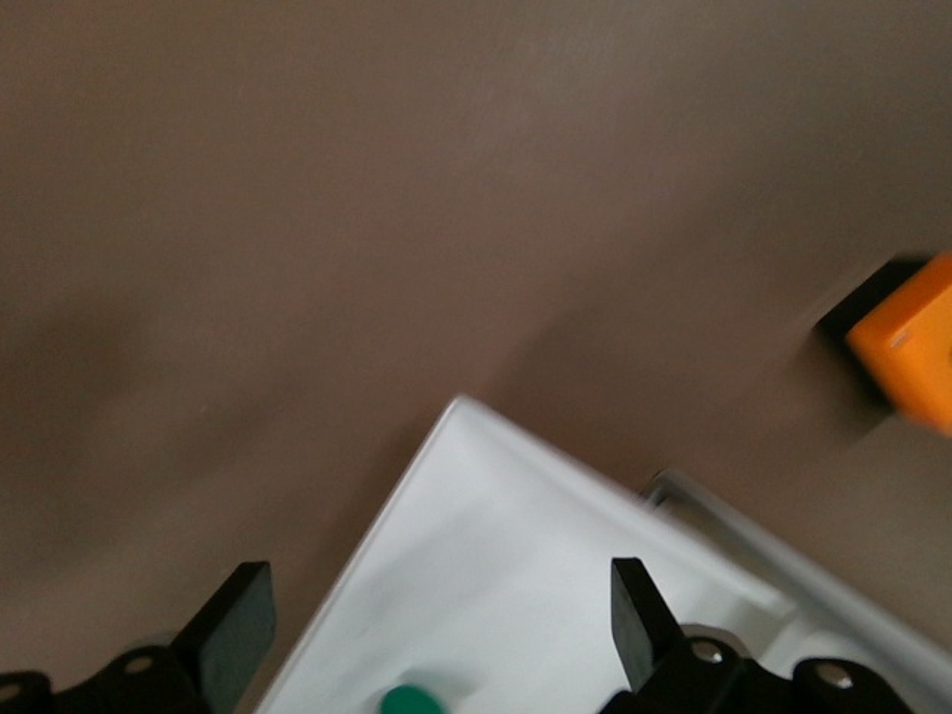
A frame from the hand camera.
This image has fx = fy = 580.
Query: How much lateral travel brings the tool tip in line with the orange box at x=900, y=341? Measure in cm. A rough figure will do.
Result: right 25
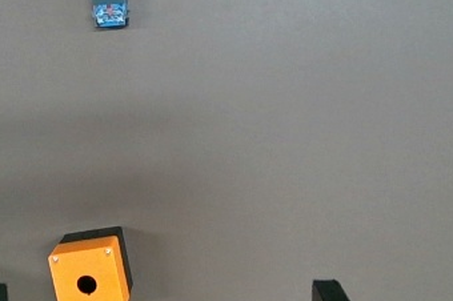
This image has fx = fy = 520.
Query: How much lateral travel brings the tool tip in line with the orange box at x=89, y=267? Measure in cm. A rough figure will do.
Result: left 10
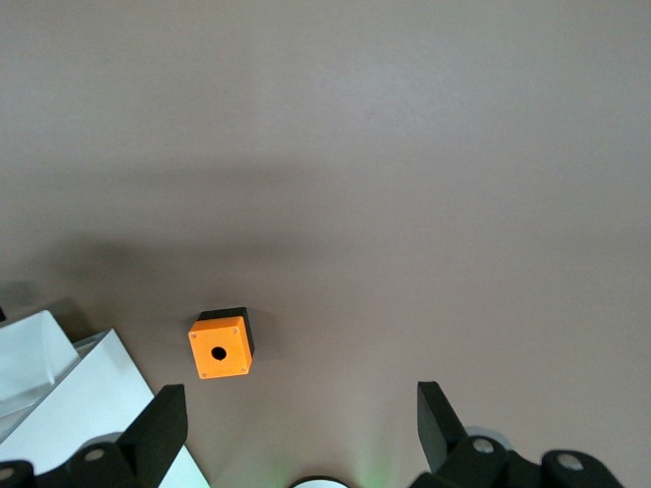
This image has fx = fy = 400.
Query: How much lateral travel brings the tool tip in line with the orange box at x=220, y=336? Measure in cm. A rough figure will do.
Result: left 14
